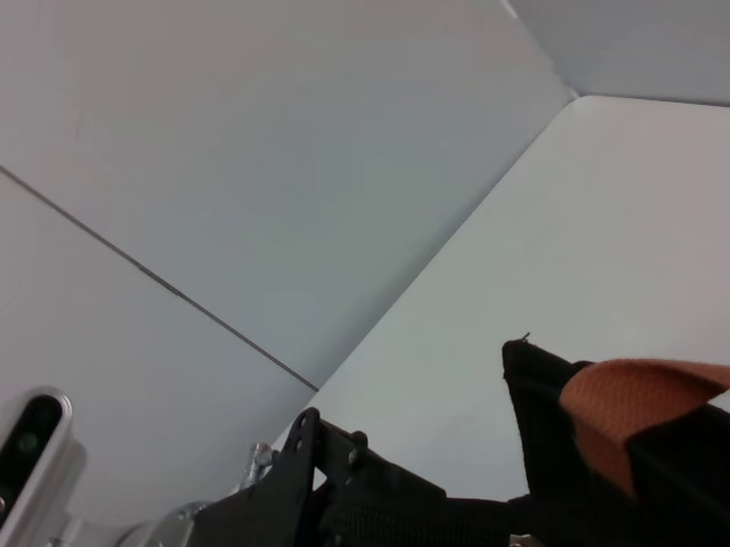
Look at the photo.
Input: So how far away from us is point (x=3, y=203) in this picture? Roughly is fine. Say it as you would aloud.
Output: Five hundred sixty-six millimetres
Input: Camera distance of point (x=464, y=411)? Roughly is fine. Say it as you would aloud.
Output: Five hundred twenty-seven millimetres
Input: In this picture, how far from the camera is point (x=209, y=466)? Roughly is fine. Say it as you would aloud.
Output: Seven hundred eighteen millimetres
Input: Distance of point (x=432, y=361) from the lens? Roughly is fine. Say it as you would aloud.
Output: Five hundred ninety-three millimetres
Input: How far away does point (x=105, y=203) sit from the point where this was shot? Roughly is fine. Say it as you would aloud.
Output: Five hundred ninety-three millimetres
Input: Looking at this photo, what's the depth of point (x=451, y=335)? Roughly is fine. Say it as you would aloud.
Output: Five hundred ninety-eight millimetres
